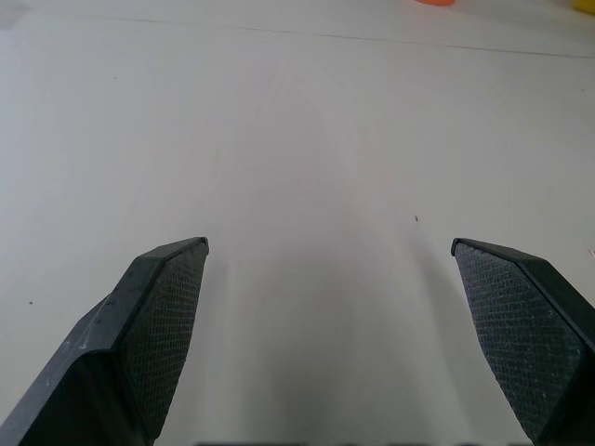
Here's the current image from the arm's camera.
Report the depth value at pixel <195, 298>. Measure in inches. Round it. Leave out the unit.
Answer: 4
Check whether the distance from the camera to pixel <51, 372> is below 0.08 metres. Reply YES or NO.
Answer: YES
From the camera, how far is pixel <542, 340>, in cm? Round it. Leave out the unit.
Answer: 6
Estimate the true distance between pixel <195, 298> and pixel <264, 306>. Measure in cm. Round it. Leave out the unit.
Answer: 3
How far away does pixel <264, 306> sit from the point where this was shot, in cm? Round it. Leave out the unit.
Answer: 12
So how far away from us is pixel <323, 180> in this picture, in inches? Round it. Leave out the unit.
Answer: 7
